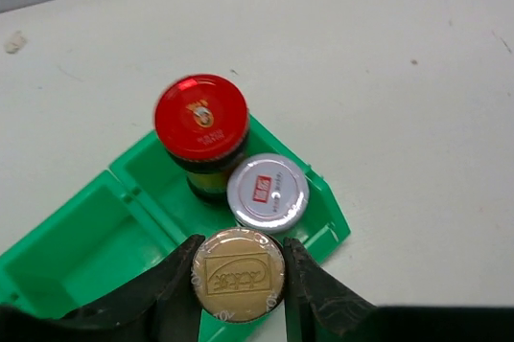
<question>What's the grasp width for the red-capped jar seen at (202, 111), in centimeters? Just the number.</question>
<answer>6.2</answer>
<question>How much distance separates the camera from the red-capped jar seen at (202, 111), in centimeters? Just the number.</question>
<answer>26.0</answer>
